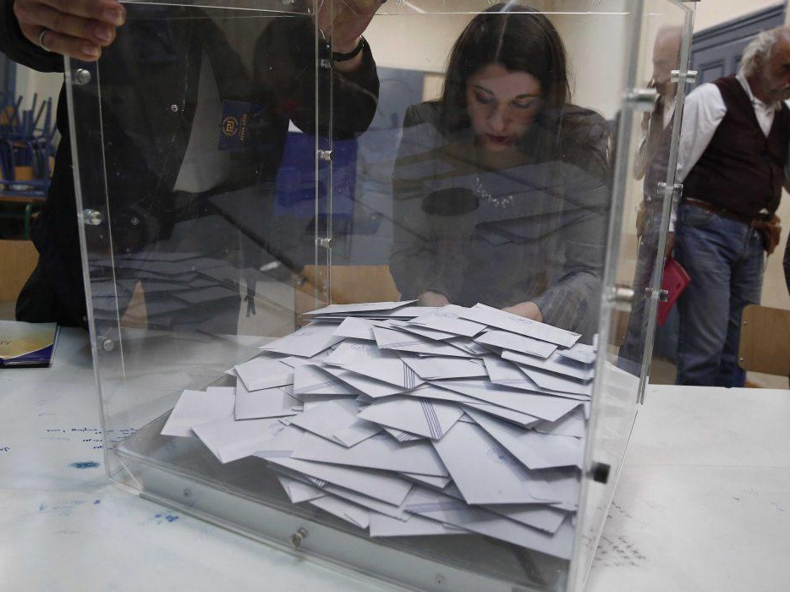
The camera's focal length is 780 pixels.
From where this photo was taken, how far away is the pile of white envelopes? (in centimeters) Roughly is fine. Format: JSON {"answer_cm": 82}
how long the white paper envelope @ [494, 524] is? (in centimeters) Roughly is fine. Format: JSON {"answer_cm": 17}
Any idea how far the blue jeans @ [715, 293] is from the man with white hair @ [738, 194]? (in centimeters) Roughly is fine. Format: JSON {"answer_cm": 32}
